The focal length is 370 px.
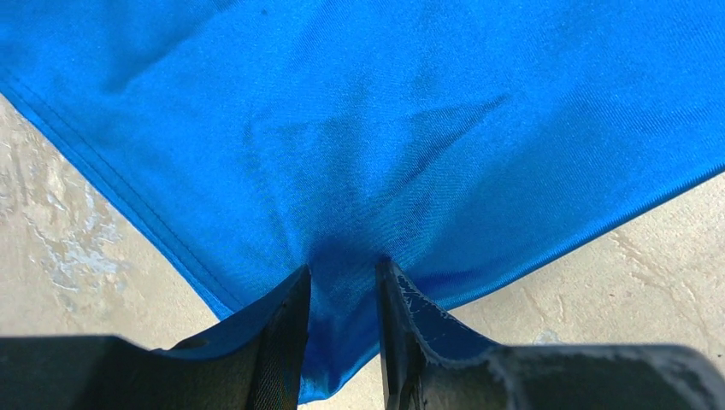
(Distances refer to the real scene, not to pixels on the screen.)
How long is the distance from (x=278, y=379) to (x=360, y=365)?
68 mm

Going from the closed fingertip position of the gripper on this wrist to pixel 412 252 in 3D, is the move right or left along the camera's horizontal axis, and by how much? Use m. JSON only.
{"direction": "right", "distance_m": 0.025}

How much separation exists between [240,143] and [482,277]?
0.104 meters

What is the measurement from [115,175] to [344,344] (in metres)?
0.112

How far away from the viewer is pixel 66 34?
12.5cm

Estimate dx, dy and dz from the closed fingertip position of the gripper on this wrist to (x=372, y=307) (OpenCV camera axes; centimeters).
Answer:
(0.9, 1.5, 0.0)

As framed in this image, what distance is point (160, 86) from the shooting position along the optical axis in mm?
128

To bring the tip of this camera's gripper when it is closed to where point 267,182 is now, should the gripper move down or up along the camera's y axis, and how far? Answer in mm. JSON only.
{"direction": "up", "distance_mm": 35}

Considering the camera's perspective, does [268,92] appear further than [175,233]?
No

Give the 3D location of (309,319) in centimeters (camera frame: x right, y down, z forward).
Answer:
(-2.4, 4.5, 15.0)

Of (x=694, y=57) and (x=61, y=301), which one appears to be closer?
(x=694, y=57)

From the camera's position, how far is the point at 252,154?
13.3 centimetres

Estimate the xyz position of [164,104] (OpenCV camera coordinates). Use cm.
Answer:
(-7.2, -3.7, 13.0)

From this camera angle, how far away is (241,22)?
0.119m

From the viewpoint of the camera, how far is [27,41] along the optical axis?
0.128 metres

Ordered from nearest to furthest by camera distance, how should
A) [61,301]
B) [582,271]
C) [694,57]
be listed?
[694,57] → [582,271] → [61,301]

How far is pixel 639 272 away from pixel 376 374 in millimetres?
120

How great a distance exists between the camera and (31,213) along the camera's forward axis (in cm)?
16.1

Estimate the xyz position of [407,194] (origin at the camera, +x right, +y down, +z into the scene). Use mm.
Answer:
(14, -5, 134)

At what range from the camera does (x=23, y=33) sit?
128 mm

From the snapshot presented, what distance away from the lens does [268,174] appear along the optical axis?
5.33 inches

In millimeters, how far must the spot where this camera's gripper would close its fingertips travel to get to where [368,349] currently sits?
34

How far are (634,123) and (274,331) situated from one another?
12.6cm

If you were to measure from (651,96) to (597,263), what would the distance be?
0.063 metres

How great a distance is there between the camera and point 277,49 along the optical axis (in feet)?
0.395

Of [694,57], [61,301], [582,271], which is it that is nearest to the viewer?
[694,57]
